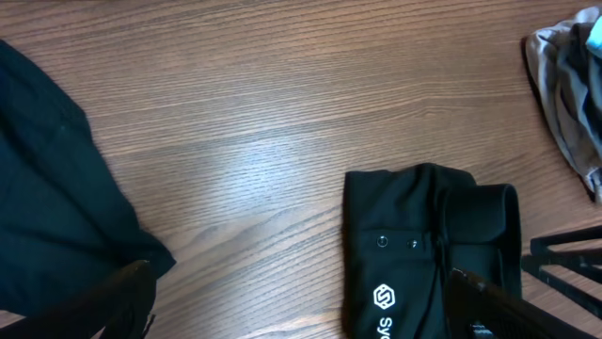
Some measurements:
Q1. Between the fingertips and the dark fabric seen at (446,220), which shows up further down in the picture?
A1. The fingertips are further down in the picture.

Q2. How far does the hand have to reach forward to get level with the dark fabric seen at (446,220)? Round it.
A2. About 21 centimeters.

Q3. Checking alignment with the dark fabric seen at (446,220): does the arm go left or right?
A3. Right for the dark fabric seen at (446,220).

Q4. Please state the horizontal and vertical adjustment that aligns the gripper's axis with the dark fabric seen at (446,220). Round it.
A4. You'd move 16 centimeters right and 13 centimeters down.

